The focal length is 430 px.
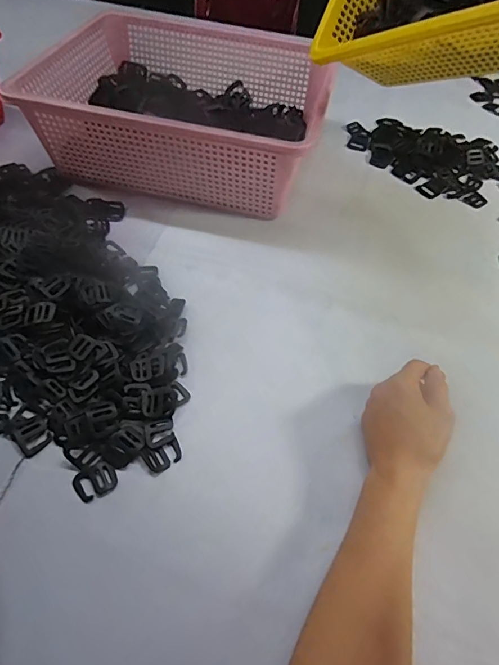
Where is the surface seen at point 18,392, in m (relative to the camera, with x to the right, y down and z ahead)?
(-0.215, 0.056, 0.407)

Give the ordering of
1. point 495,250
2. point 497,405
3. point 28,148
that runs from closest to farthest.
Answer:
point 497,405 → point 495,250 → point 28,148

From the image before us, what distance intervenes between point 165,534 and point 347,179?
53.6cm

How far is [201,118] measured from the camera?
64.4cm

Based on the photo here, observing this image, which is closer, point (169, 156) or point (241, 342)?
point (241, 342)

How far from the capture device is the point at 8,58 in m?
0.990

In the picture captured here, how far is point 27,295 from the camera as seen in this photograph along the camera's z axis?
0.453 m

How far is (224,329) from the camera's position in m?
0.466

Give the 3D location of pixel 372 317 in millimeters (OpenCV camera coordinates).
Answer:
(140, -18, 481)

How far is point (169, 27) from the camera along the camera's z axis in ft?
2.151

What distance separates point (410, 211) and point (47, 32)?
983mm

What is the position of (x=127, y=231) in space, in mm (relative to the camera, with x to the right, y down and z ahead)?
(-155, -129, 548)

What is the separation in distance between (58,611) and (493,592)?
1.068ft

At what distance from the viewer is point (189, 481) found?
1.216 feet

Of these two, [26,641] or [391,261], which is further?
[391,261]

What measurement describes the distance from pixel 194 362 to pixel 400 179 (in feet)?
1.485

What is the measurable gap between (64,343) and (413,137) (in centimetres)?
65.4

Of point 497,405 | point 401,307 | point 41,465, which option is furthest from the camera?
point 401,307

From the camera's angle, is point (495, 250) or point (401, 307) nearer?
point (401, 307)

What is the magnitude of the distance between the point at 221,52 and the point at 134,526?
681 millimetres

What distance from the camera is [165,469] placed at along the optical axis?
375 mm

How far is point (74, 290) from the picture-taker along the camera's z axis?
45.5cm

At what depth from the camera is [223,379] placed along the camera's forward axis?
1.422 feet
